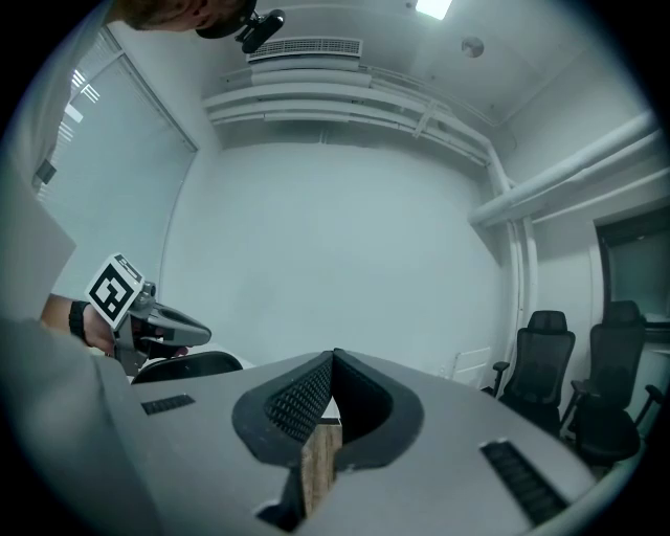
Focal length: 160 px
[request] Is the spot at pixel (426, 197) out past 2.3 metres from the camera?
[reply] no
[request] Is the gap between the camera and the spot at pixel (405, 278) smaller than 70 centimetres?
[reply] no
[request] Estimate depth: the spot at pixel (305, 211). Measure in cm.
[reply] 123.3 centimetres.
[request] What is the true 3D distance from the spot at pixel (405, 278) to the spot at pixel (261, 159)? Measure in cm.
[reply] They're about 172.8 centimetres apart.
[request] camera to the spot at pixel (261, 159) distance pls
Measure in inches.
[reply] Looks like 49.1 inches.
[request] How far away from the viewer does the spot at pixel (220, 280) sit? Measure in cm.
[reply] I'd estimate 112.5 centimetres.
